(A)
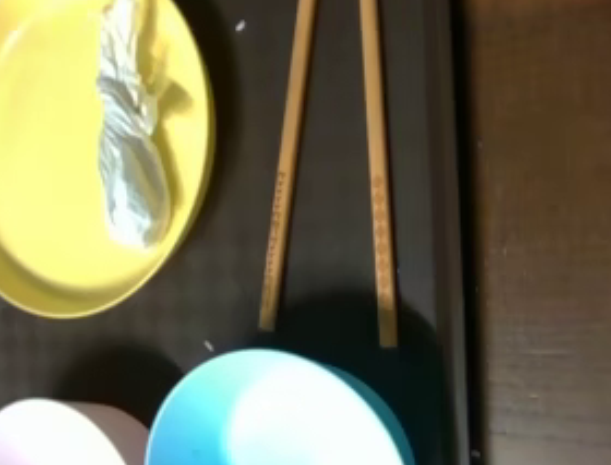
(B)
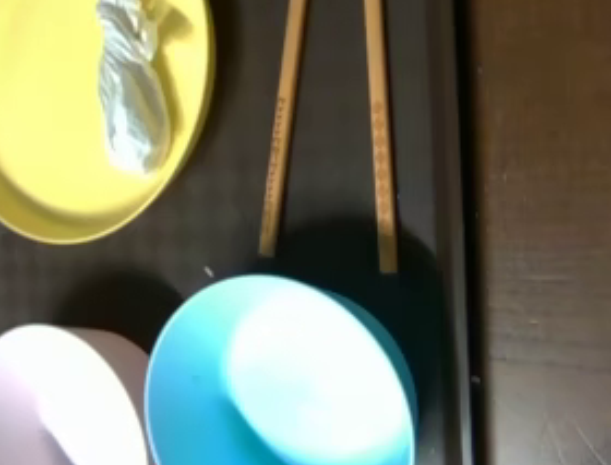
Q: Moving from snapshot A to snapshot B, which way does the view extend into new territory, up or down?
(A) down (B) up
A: (A)
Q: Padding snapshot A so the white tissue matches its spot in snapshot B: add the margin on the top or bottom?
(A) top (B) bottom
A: (B)
